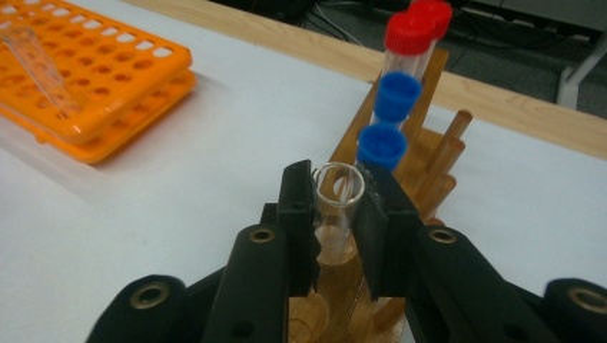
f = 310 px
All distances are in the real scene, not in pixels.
how far away is the spot at (604, 185) from the spot at (266, 240)
No need to be exact. Answer: Around 31 cm
Estimate the distance that separates the spot at (514, 167) and the spot at (297, 277). No need to be exact. Answer: Around 25 cm
Check whether the spot at (178, 300) lies at a greater depth than the spot at (514, 167). True or false? Answer: False
Distance of the spot at (521, 149) from the lens? No need to be exact. Answer: Around 27 cm
Along the viewing direction, how far away is the spot at (604, 185)? No need to be exact. Answer: Around 25 cm
Find the distance between the spot at (474, 29) and the camera. No need to be exact. Answer: Around 167 cm
